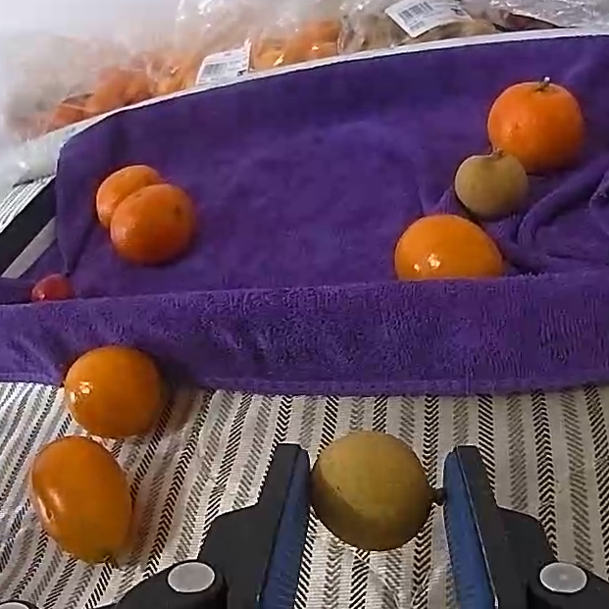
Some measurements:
If a depth cutoff kept only the closer of the small brownish fruit seen at <490, 181> and the dull yellow-green round fruit seen at <373, 491>, would the small brownish fruit seen at <490, 181> be kept?
No.

Tap the small brownish fruit seen at <490, 181> on its right side, camera view. Does the small brownish fruit seen at <490, 181> end up closer or farther, relative to the dull yellow-green round fruit seen at <373, 491>?
Closer.

Suppose the small brownish fruit seen at <490, 181> stays put and the dull yellow-green round fruit seen at <373, 491> gets nudged away from it. Seen from the camera, does the dull yellow-green round fruit seen at <373, 491> slide right or left?
Left.

To crop the small brownish fruit seen at <490, 181> out of the photo while keeping the dull yellow-green round fruit seen at <373, 491>, which edge should you trim from: bottom or top?
Top.

